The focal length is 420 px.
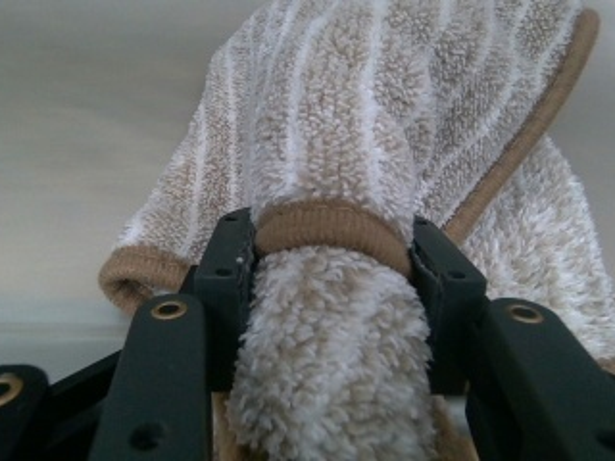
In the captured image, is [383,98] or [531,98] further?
[531,98]

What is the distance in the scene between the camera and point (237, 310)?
0.07 metres

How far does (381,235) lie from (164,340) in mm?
44

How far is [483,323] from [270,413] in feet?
0.13

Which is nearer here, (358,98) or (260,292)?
(260,292)

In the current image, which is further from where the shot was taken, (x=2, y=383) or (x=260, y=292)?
(x=260, y=292)

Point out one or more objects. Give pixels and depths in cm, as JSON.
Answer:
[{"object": "bunched beige striped towel", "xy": [391, 106], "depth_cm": 10.4}]

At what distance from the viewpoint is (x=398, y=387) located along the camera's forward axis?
0.07 m

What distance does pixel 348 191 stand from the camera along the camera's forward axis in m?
0.09

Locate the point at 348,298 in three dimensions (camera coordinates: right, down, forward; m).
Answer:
(0.007, 0.012, 0.072)

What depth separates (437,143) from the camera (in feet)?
0.41

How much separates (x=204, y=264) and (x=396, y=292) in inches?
1.42

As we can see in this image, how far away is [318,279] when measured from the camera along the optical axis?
75mm

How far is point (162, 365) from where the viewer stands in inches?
2.24

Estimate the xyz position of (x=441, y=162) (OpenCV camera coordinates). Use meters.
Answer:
(0.039, -0.020, 0.125)

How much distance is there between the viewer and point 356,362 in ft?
0.21

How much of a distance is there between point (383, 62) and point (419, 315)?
6.8cm

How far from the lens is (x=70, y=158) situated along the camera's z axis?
0.18 m
